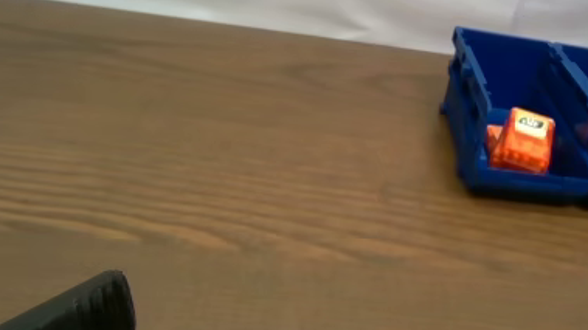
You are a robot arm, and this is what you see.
Teleop here, how wide is the orange candy at (522, 152) so I can set the jaws (millimeters)? Return JSON. Answer: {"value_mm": 42}
the depth at the orange candy at (522, 152) (millimeters)? Return JSON. Answer: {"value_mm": 385}
